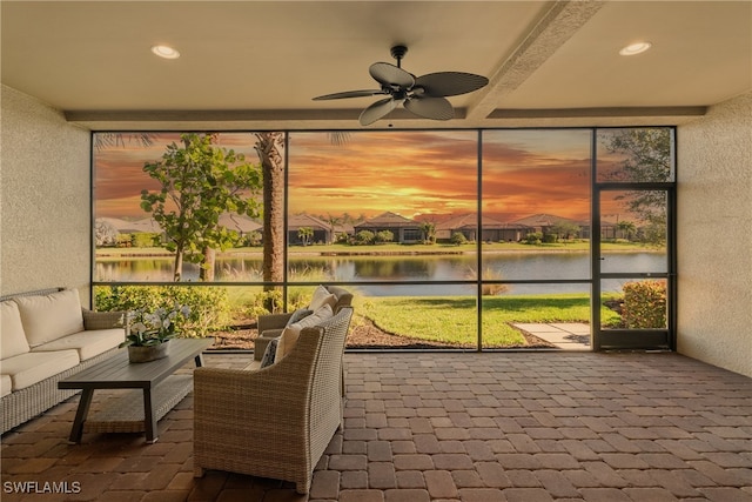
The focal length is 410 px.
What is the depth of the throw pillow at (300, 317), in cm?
319.5
